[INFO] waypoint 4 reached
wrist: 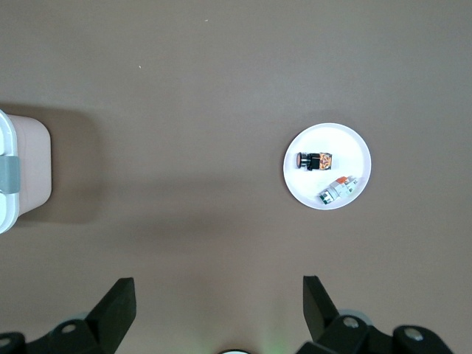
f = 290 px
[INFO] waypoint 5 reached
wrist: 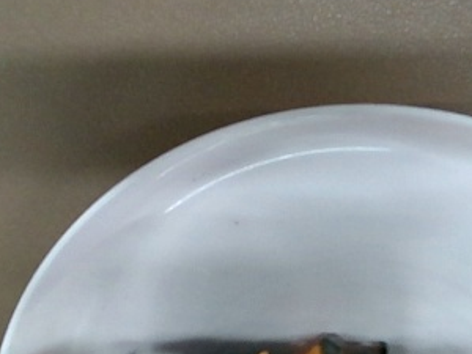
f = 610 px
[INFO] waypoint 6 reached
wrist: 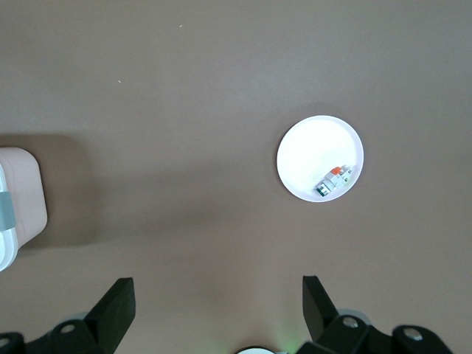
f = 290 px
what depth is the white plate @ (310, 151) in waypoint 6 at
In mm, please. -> About 613 mm from the camera.
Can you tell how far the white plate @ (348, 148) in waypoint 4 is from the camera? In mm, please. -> Approximately 609 mm.
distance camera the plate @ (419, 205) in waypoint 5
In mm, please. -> The depth is 145 mm.
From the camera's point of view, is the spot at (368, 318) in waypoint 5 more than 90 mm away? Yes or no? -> yes
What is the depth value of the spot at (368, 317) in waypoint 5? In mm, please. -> Looks like 154 mm.
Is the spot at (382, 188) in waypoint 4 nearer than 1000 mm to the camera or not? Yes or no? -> yes
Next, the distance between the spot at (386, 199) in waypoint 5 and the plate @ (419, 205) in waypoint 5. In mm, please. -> Somewhere around 8 mm.
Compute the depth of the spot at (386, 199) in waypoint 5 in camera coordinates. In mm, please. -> 146 mm from the camera.
